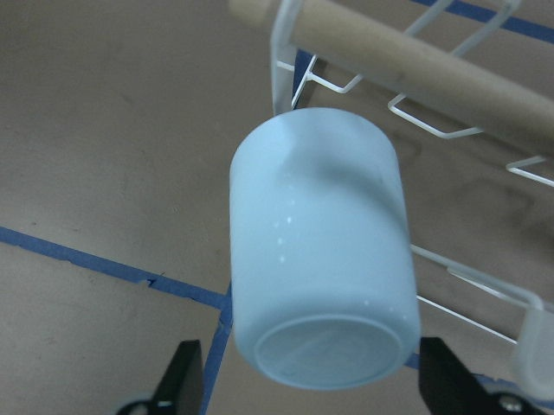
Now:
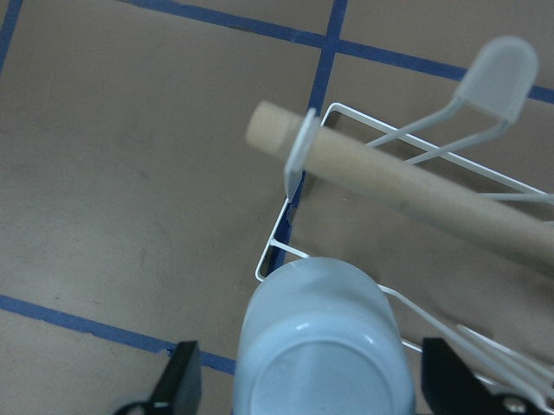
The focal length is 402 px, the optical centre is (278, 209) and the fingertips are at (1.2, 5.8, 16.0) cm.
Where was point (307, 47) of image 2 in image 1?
out of view
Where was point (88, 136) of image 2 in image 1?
[70, 55]
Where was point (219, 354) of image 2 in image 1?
[201, 285]
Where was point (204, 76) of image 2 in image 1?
out of view
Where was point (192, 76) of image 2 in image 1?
out of view
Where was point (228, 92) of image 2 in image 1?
[218, 14]
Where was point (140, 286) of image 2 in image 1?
[121, 214]
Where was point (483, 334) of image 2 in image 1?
[473, 268]
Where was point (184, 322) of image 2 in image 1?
[166, 252]
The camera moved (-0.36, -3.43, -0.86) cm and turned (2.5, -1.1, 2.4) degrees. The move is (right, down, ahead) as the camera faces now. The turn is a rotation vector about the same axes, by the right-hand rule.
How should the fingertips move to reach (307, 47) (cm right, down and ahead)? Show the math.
In image 1: out of view, so can't triangulate
Estimated depth ≈ 28.4 cm
Right of the camera = (x - centre x) · depth / focal length = (307 - 278) · 28.4 / 402 = 2.0 cm
Down from the camera = (y - centre y) · depth / focal length = (47 - 209) · 28.4 / 402 = -11.4 cm
From the fingertips = (right, down, depth) - fingertips = (2.0, -11.4, 28.4) - (1.2, 5.8, 16.0) = (0.8, -17.2, 12.4) cm
Between the fingers? no
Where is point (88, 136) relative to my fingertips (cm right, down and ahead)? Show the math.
In image 1: (70, 55)
Lens distortion: small
Corrected for the turn = (70, 55) rotated by (-2.5, 1.1, -2.4) degrees = (77, 85)
Disparity in y = 85 - 136 = -51 px
Pixels from centre = 85 - 209 = -124 px
Depth = (focal length · move down - pixels from centre · move ahead) / disparity = (402 · (-3.43) - (-124) · (-0.86)) / (-51) = (-1378.86 - 106.64) / (-51) = -1485.5 / (-51) = 29.1 cm
Right of the camera = (x - centre x) · depth / focal length = (88 - 278) · 29.1 / 402 = -13.8 cm
Down from the camera = (y - centre y) · depth / focal length = (136 - 209) · 29.1 / 402 = -5.3 cm
From the fingertips = (right, down, depth) - fingertips = (-13.8, -5.3, 29.1) - (1.2, 5.8, 16.0) = (-15.0, -11.1, 13.1) cm
Between the fingers? no
